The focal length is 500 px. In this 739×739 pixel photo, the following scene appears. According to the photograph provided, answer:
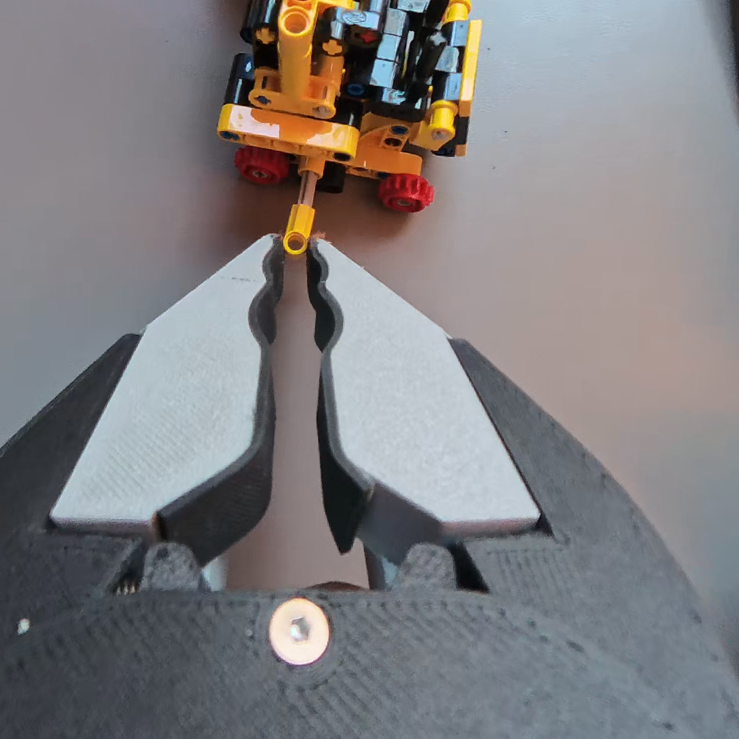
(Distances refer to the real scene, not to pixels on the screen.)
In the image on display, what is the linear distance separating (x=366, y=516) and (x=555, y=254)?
138 millimetres

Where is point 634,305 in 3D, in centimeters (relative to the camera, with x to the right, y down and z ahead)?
(9.0, -2.5, 18.6)

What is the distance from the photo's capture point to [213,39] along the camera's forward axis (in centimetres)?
15.2

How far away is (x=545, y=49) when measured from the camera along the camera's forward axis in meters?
0.173

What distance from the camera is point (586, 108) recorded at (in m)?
0.177

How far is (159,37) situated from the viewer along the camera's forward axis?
14.9cm

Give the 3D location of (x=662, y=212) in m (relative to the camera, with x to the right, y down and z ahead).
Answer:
(0.101, -0.058, 0.185)

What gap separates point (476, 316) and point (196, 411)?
12.0 cm

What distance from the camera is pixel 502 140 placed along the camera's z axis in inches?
6.82

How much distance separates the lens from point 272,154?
143mm

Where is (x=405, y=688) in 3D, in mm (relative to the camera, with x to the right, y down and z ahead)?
(3, 28, 52)

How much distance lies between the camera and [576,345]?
184mm

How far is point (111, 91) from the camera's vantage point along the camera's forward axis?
0.487 ft

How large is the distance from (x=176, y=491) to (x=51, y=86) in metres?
0.161

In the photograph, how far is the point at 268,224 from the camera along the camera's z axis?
0.162 meters
